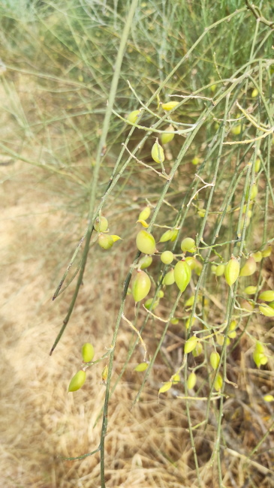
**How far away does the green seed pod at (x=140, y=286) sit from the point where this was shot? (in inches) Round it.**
8

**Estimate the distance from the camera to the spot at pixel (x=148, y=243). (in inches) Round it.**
8

